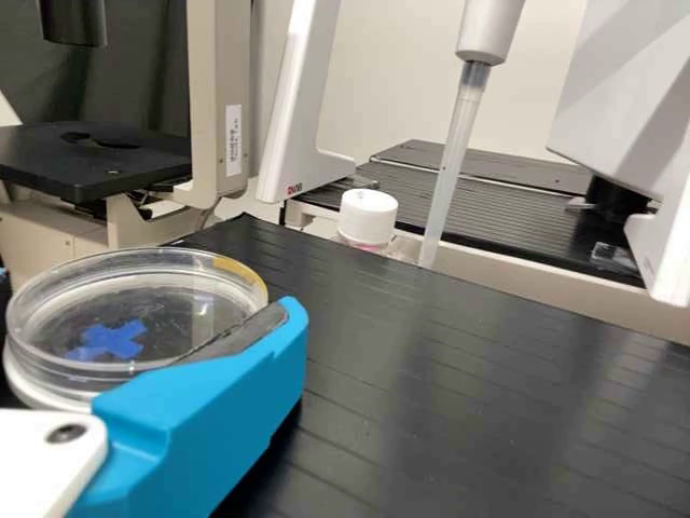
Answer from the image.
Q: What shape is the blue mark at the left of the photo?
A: A cross, or X shape.
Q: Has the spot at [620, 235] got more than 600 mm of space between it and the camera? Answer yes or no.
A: no
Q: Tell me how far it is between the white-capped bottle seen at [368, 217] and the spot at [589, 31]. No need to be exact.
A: Around 370 mm.
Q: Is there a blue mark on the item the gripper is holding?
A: Yes, there is.
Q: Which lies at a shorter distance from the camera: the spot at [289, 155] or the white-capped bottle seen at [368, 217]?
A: The white-capped bottle seen at [368, 217] is in front.
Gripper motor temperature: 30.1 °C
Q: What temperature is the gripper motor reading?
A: The gripper motor is reading 30.1 °C.
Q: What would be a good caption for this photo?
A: A blue robot gripper holds a clear dish near a pipette and lab equipment.
